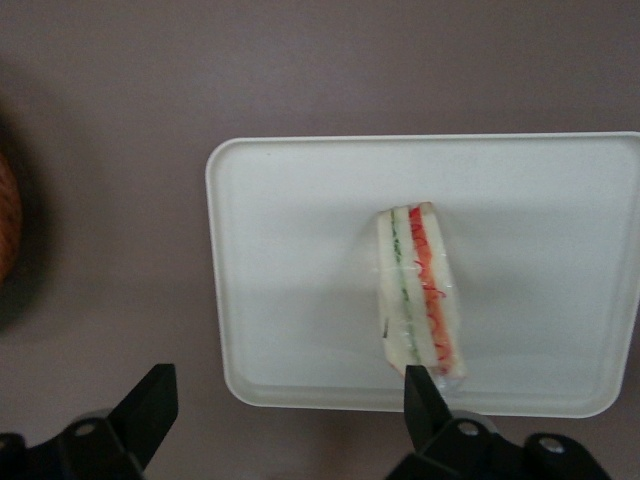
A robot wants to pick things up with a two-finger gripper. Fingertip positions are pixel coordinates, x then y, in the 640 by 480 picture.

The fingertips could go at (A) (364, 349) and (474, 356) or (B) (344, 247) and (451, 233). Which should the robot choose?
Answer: A

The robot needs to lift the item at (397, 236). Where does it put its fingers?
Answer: [[428, 370], [469, 302]]

